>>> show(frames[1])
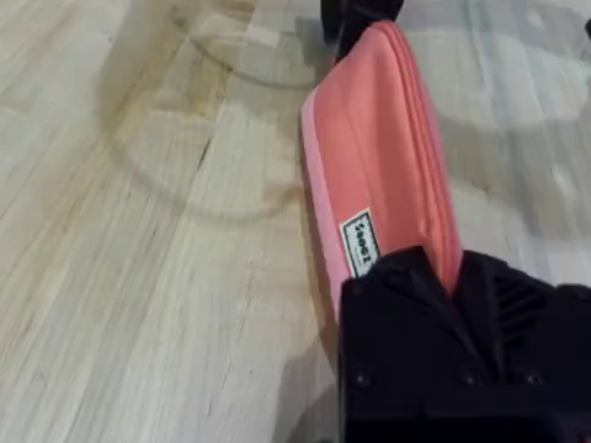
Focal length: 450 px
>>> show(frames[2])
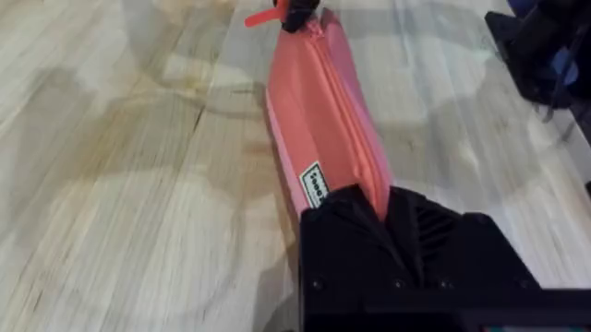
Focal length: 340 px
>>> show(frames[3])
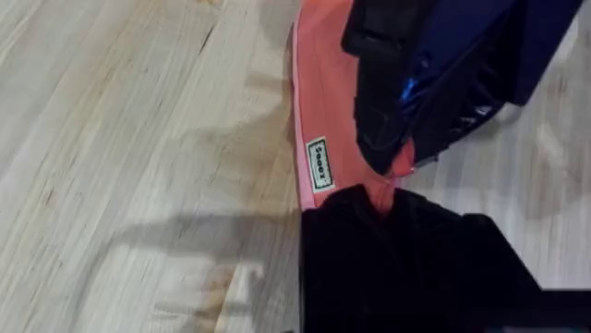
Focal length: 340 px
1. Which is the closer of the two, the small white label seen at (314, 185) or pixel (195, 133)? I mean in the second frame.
small white label seen at (314, 185)
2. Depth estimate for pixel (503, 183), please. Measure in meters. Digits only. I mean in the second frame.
0.341
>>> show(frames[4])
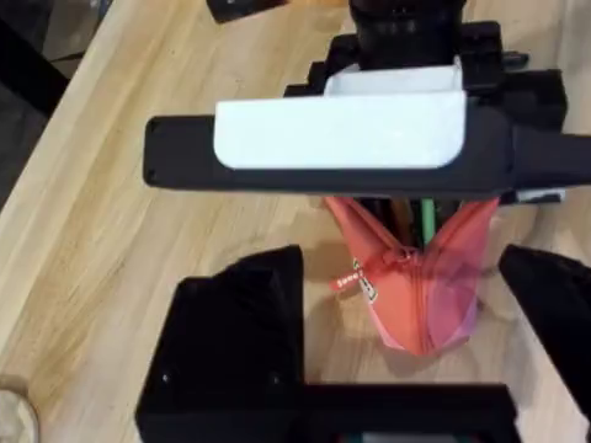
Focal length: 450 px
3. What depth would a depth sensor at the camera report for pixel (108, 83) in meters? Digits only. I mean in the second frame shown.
0.312
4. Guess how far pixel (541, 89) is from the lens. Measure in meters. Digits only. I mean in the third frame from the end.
0.434
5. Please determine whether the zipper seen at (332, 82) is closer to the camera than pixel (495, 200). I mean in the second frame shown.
Yes.
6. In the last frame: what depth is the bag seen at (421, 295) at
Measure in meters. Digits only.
0.317
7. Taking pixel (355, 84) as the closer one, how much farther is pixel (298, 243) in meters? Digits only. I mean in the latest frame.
0.241
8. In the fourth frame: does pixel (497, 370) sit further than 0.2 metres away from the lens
Yes.
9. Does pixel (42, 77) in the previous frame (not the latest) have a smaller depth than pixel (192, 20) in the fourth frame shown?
Yes.
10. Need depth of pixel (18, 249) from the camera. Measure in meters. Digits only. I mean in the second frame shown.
0.216
